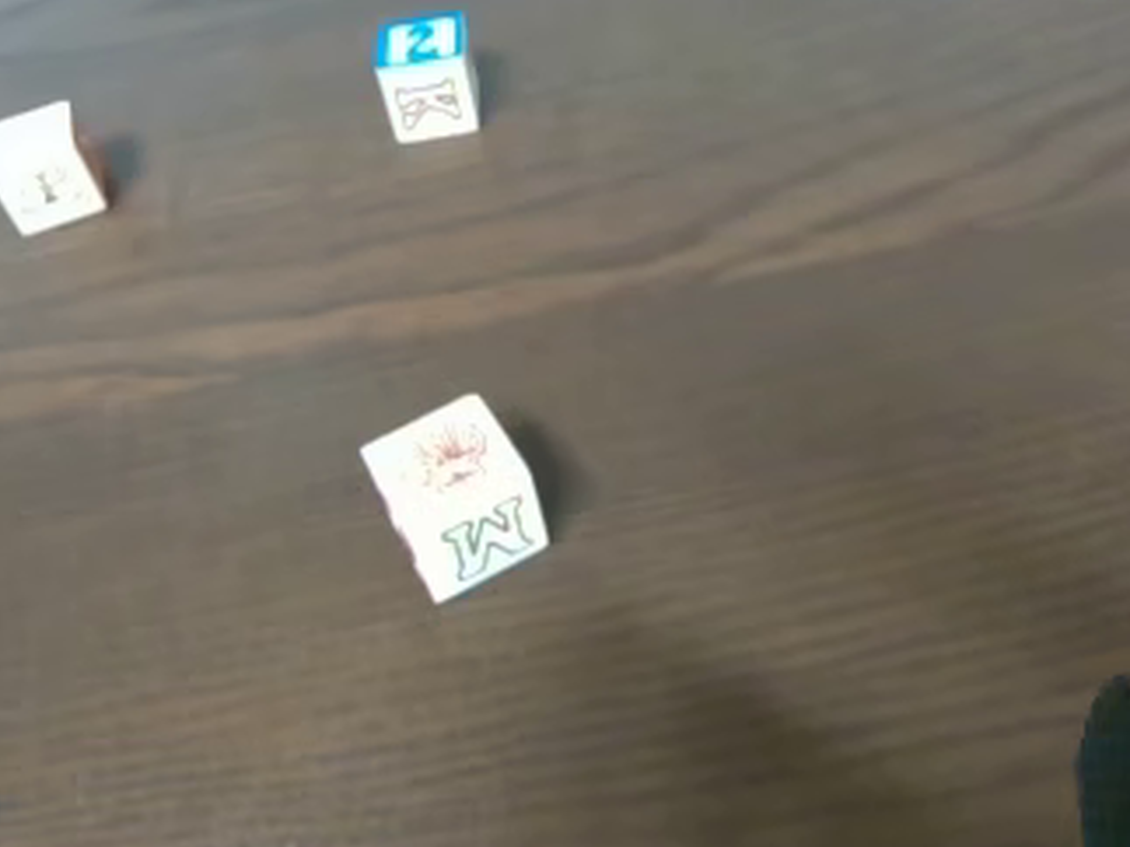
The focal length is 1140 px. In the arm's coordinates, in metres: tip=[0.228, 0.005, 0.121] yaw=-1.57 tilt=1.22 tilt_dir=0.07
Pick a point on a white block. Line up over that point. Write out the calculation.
White block: pixel (40, 169)
Where the gripper would land: below the image
Offset right in the image ≈ -0.181 m
Offset up in the image ≈ 0.267 m
Image right, in the arm's axes = (cos(yaw), sin(yaw)) = (cos(-1.57), sin(-1.57)) = (0.001, -1.000)
Image up, in the arm's axes = (-sin(yaw), cos(yaw)) = (1.000, 0.001)
Move = offset right * image right + offset up * image up = -0.181 * (0.001, -1.000) + 0.267 * (1.000, 0.001) = (0.267, 0.181) m
Goal = tip + move = (0.228, 0.005) + (0.267, 0.181) = (0.495, 0.186) m
Length of the move = sqrt(0.267^2 + 0.181^2) = 0.323 m
Lined up to begin with (within 0.02 m)? 0.323 >= 0.02, so no
